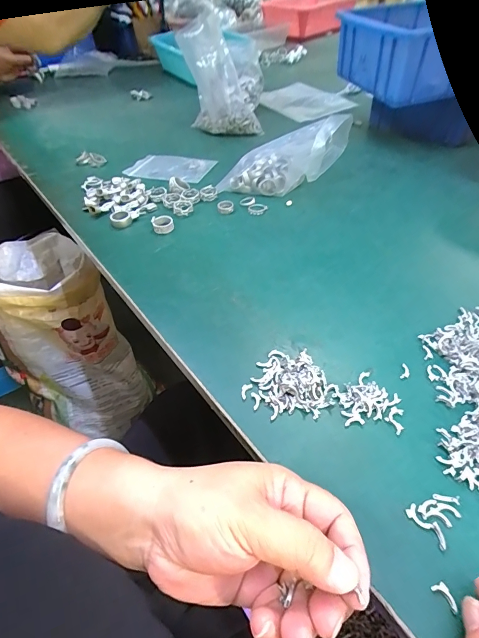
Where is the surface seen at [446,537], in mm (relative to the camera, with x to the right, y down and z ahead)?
(117, 123, 199)

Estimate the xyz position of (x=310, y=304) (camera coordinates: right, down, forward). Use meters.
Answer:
(0.067, -0.014, 0.334)

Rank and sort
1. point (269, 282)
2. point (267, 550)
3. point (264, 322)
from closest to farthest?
point (267, 550) < point (264, 322) < point (269, 282)

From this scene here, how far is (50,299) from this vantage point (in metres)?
0.645

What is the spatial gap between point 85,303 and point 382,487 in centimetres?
62.5

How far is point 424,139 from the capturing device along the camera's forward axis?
0.569 metres

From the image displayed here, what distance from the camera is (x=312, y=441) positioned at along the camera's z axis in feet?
0.795

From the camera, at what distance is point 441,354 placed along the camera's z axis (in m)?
0.284

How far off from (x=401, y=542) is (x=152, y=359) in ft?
2.936

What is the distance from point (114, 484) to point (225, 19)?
1.546 metres

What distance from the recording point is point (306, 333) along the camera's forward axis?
0.309m

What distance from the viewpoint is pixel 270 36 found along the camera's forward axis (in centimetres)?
105.9

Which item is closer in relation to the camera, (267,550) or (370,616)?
(267,550)

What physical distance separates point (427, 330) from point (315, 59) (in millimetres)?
1043

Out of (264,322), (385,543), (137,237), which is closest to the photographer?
(385,543)

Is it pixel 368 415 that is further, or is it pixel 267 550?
pixel 368 415

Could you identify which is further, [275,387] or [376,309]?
[376,309]

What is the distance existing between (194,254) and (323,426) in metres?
0.240

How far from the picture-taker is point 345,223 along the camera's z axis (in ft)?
1.400

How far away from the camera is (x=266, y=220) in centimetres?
43.8

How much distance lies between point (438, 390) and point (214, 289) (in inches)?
8.26

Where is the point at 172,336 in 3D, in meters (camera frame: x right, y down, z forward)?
(-0.058, 0.016, 0.309)

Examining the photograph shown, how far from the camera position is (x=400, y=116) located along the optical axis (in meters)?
0.592
